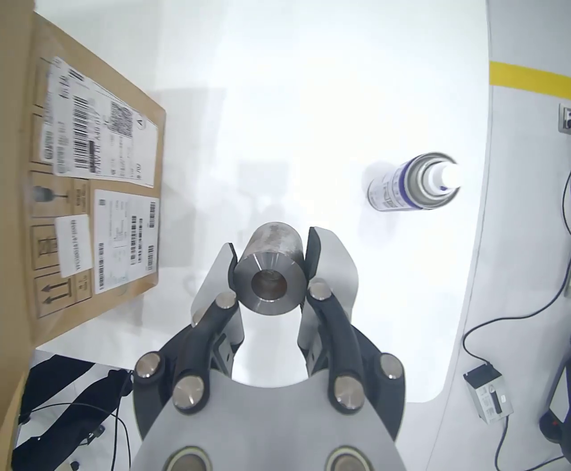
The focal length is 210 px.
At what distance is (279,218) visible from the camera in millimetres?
275

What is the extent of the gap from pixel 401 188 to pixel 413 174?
0.016m

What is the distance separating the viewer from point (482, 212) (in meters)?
0.815

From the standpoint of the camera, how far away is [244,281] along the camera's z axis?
10.6 cm

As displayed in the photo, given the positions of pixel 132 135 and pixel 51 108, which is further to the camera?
pixel 132 135

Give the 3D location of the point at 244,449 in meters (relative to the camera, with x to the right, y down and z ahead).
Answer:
(-0.008, 0.051, 0.052)

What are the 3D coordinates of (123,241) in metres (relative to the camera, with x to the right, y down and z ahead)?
(-0.170, 0.001, 0.232)

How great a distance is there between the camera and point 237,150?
26.8 centimetres

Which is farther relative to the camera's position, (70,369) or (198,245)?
(70,369)

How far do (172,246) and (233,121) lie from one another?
18.4cm

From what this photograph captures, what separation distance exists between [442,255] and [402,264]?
2.00 inches

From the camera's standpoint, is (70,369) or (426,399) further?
(70,369)

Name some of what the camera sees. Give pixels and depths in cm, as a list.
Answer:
- short steel cylinder (270,278): 10.9 cm
- spray can (403,188): 17.6 cm

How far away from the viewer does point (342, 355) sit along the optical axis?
0.066 m

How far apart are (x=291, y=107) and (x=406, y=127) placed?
5.53 inches

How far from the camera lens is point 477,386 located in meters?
0.864

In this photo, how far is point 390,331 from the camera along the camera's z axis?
28.1 centimetres

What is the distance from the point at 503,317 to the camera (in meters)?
0.864
